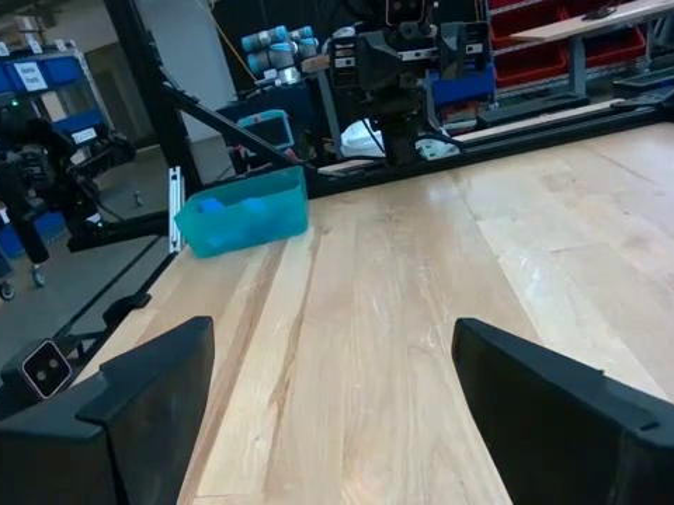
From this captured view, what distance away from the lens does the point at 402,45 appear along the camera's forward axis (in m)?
0.54

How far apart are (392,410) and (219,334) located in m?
0.20

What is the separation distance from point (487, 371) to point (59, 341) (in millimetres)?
460

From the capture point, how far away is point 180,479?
0.08 metres

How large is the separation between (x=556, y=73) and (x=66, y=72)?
155.87 inches

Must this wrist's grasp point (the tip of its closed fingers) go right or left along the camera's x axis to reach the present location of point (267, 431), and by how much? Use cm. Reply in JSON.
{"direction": "left", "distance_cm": 5.0}

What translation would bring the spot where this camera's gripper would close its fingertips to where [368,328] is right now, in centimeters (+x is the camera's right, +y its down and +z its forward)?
(2.5, 4.7, 28.6)

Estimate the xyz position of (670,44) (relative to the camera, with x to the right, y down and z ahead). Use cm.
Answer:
(225.7, -142.0, 329.1)

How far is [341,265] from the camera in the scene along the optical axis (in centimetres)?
51.4

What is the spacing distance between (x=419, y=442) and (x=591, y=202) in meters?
0.36

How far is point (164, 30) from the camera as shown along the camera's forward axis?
3569 mm

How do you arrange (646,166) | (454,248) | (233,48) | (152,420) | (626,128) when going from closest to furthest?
1. (152,420)
2. (454,248)
3. (646,166)
4. (626,128)
5. (233,48)

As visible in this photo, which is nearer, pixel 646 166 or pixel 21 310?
pixel 646 166

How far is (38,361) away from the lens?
39.2 cm

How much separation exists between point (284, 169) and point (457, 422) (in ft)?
1.65

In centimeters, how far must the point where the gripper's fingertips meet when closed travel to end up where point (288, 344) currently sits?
30.3

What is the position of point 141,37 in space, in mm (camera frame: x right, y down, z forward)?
(-298, -328, 664)

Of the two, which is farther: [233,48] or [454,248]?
[233,48]

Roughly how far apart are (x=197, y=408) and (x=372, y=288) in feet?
1.22

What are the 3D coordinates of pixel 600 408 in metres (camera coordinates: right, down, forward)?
(0.038, 0.022, 0.068)

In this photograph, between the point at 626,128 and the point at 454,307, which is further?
the point at 626,128

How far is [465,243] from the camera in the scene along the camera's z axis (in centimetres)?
49.4

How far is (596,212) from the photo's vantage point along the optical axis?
0.49 m

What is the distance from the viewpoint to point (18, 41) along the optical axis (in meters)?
3.26

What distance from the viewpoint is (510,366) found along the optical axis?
8.8 centimetres

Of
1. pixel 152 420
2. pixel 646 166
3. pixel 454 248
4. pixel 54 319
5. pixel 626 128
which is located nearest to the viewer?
pixel 152 420

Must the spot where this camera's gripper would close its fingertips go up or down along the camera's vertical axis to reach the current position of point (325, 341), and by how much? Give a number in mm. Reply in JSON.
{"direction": "down", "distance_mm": 58}
